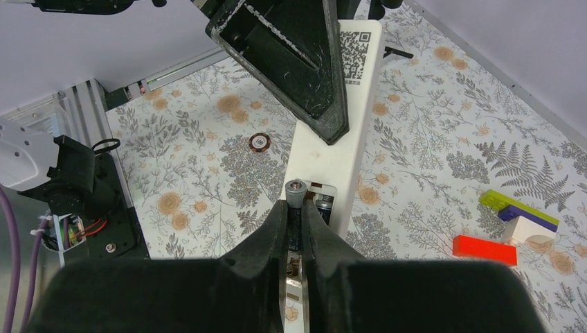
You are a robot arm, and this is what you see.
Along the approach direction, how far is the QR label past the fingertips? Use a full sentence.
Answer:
Moving straight along its axis, the tool tip reaches the level of the QR label after 5.9 centimeters.
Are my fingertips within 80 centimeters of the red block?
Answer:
Yes
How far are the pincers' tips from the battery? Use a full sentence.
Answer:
The distance separating the battery from the fingertips is 1.5 centimeters.
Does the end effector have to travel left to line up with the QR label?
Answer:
No
